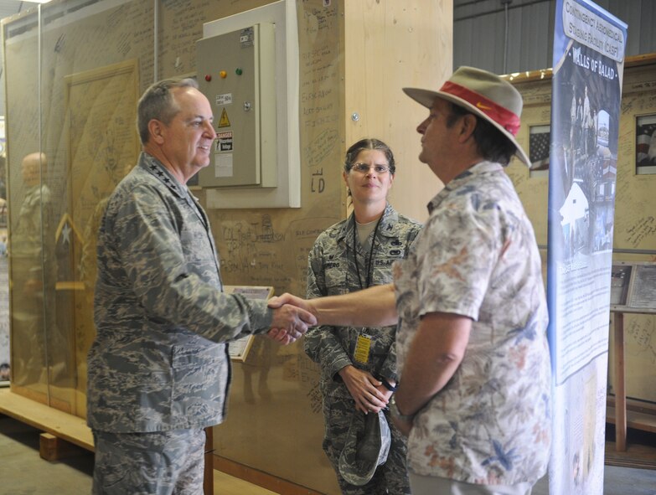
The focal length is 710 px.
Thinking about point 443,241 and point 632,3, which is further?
point 632,3

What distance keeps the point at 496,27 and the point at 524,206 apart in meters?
4.40

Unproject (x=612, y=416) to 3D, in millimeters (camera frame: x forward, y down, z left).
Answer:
(5125, 1226, -2063)

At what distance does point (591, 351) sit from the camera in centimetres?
327

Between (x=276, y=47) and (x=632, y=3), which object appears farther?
(x=632, y=3)

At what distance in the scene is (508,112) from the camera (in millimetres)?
1759

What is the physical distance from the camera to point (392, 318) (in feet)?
8.12

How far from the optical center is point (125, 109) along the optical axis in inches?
190

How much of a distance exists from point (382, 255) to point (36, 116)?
3.85 m

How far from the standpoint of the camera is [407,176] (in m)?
3.70

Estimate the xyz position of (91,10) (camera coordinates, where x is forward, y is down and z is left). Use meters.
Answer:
(5.13, -1.72, 1.71)

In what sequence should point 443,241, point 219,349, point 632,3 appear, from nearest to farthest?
point 443,241
point 219,349
point 632,3

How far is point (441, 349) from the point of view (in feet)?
5.17

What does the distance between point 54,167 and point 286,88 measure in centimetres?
261

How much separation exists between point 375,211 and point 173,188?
1.04 meters

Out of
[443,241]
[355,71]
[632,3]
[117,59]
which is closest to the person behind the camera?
[443,241]

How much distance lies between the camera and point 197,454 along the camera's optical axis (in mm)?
2256

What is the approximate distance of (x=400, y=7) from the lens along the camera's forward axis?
11.9 feet

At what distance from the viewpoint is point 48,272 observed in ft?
17.9

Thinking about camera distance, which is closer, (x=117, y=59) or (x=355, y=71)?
(x=355, y=71)

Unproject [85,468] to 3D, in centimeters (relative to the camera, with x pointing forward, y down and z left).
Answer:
(465, 145, 160)

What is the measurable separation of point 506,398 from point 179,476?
114 cm

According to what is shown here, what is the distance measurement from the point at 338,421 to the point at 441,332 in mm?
1456
